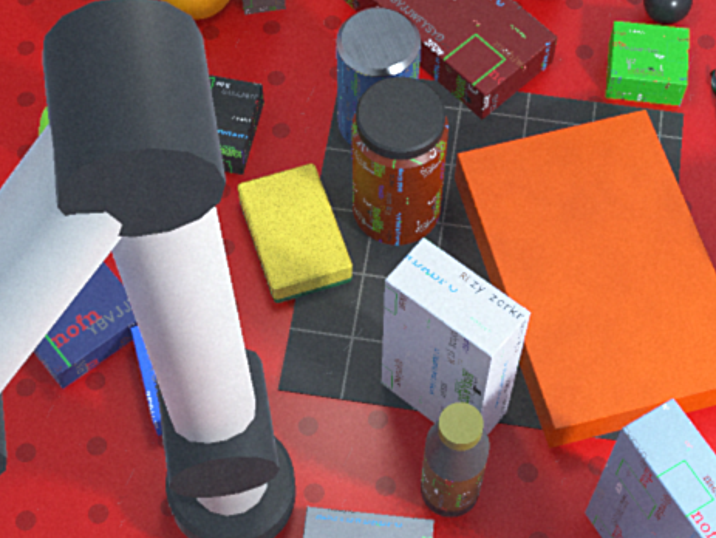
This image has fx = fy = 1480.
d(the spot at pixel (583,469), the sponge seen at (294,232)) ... 294 mm
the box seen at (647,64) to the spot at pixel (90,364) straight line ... 528 mm
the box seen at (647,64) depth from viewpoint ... 1256 mm
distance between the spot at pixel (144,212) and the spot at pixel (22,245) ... 55 mm
